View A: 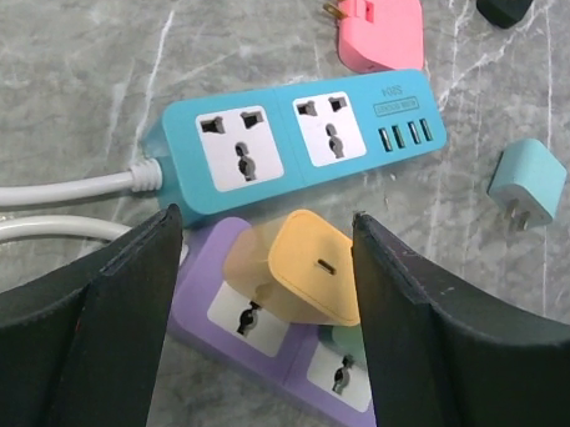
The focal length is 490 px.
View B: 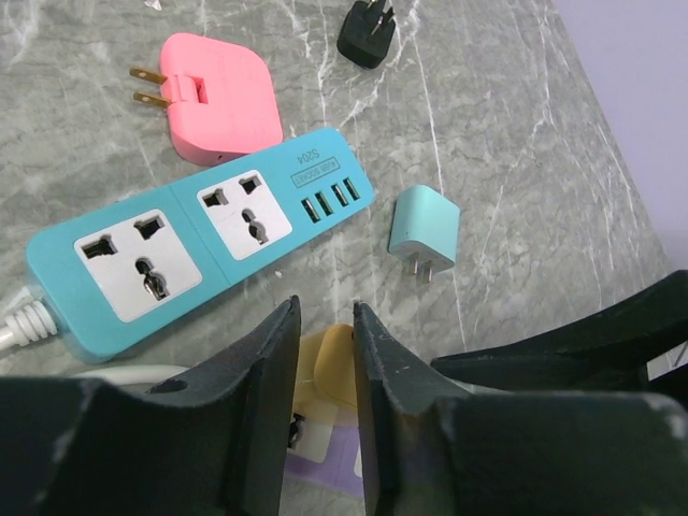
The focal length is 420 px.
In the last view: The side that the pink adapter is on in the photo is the left.
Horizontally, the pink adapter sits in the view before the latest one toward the right.
